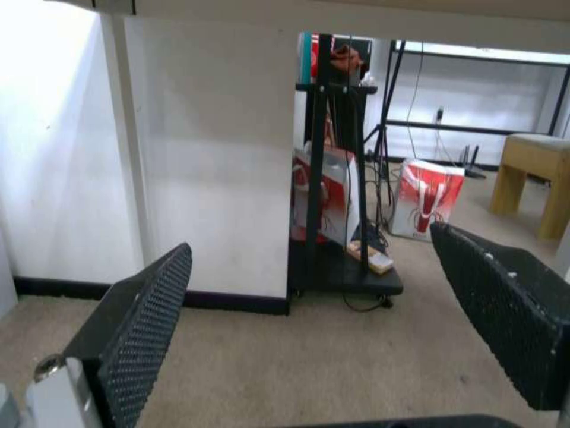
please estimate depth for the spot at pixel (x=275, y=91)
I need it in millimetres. 787 millimetres
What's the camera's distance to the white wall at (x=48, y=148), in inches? 33.0 inches
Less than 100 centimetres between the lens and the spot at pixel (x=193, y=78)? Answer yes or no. yes
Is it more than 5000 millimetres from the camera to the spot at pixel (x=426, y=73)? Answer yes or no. no
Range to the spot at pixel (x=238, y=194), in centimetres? 87.0 centimetres
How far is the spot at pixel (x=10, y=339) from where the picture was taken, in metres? 0.831 metres
